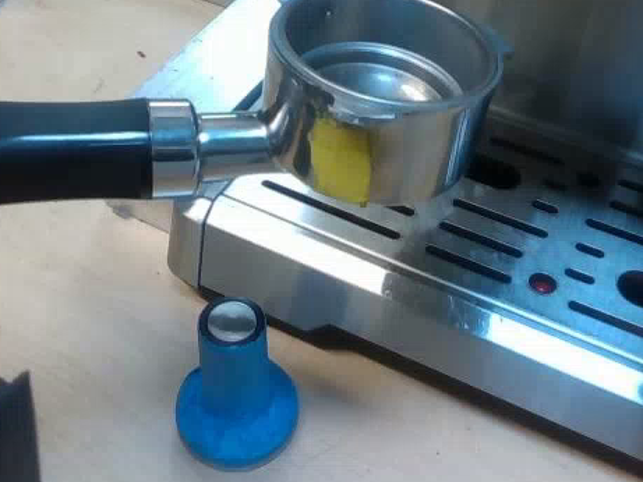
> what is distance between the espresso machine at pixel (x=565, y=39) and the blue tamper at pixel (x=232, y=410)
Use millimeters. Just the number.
214
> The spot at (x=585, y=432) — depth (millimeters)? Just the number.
336
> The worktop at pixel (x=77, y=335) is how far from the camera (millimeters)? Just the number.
388
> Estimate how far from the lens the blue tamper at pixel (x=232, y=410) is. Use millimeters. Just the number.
335
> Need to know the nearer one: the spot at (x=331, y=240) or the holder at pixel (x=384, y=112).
holder at pixel (x=384, y=112)
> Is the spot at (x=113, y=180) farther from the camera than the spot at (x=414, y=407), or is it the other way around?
spot at (x=414, y=407)
